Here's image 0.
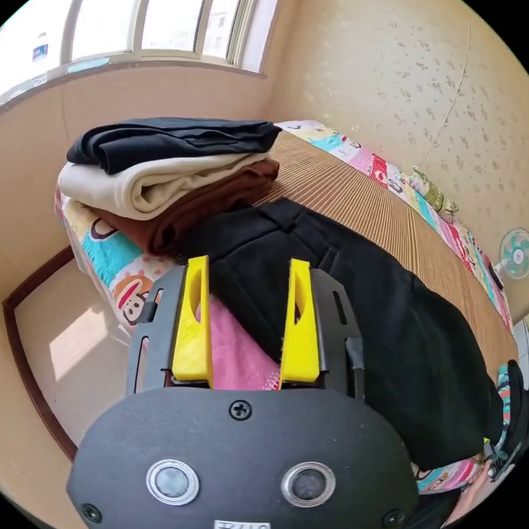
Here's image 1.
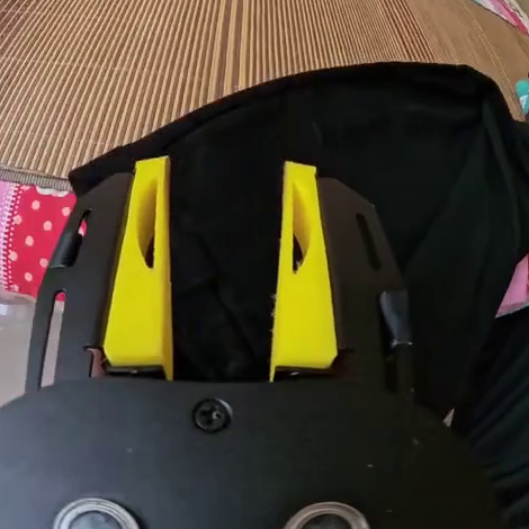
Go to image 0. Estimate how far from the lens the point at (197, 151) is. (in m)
approximately 0.213 m
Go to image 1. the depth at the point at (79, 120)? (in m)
approximately 0.242 m
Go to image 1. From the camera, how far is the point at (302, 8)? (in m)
approximately 0.359 m
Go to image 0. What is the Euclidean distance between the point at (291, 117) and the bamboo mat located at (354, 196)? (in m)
approximately 1.201 m
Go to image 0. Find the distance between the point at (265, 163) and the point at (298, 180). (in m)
approximately 0.161 m
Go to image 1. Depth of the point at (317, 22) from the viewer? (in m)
approximately 0.360 m
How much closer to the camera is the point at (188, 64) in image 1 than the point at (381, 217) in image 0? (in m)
0.205 m
